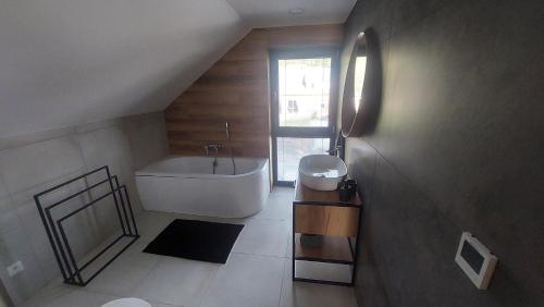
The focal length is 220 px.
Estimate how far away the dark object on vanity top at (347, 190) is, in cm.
167.2
